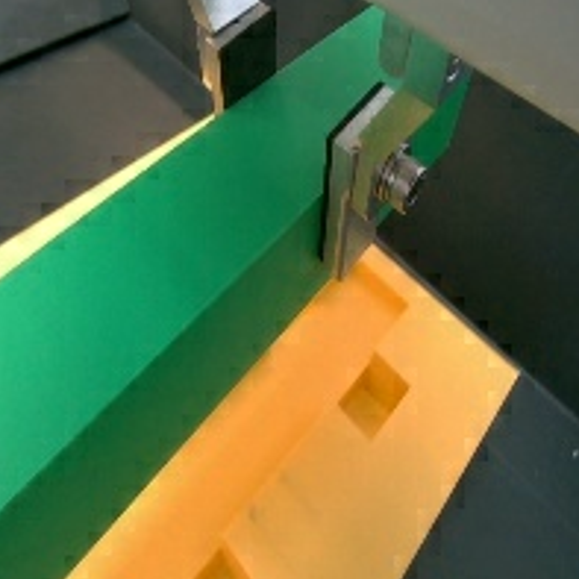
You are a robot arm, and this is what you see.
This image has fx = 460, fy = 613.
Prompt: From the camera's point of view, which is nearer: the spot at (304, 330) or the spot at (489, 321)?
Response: the spot at (304, 330)

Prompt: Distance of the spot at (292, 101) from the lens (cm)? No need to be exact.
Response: 14 centimetres

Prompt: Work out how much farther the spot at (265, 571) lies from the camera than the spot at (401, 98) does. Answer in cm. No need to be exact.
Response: 6 centimetres

